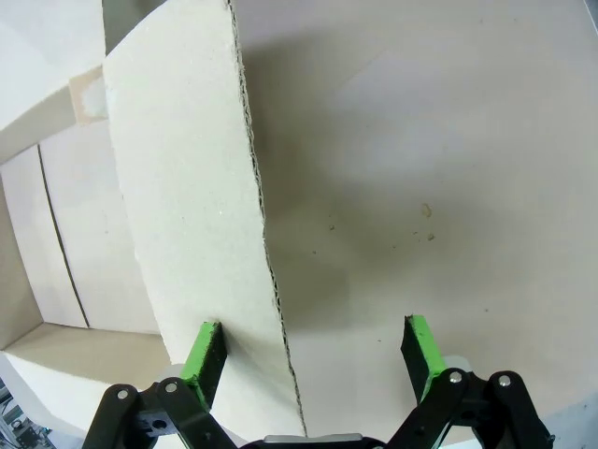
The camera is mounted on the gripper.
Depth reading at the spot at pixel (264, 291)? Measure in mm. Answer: 134 millimeters
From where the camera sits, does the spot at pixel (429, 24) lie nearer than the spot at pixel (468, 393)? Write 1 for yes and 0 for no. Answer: 0
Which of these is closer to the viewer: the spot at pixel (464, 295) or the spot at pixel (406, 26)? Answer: The spot at pixel (406, 26)
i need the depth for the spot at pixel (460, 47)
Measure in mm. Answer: 214 millimeters
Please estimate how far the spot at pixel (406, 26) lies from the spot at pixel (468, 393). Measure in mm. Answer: 246 millimeters
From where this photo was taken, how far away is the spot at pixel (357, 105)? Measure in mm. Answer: 244 millimeters
